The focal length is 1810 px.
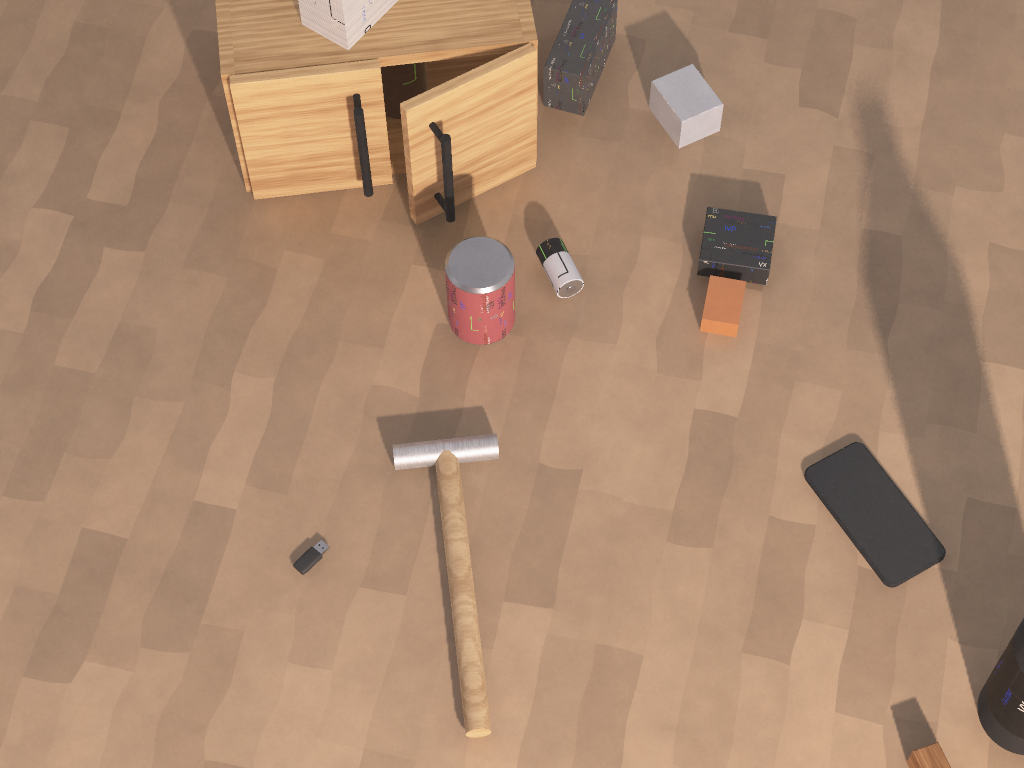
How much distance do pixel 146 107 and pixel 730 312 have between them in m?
0.74

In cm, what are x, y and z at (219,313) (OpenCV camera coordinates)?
(-32.5, -7.8, 201.9)

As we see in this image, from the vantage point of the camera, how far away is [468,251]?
192.5cm

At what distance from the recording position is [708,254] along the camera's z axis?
2.02 metres

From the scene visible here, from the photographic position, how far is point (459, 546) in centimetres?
184.2

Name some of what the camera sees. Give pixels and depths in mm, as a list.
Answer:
- plug (310, 557): 1856 mm

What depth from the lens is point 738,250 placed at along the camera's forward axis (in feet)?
6.63

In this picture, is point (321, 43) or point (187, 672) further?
point (321, 43)

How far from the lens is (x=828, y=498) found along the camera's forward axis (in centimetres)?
188.6

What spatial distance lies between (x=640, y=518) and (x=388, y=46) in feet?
1.87

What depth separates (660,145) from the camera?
2135 millimetres

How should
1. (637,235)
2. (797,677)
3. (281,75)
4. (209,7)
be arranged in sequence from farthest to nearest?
1. (209,7)
2. (637,235)
3. (281,75)
4. (797,677)

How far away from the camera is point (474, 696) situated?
5.774ft

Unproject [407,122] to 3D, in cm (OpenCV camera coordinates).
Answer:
(-11.0, -27.6, 191.6)

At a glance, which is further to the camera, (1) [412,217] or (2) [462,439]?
(1) [412,217]

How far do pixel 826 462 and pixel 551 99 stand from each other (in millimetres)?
562

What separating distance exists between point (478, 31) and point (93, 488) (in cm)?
63.7

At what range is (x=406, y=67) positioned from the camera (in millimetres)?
2056
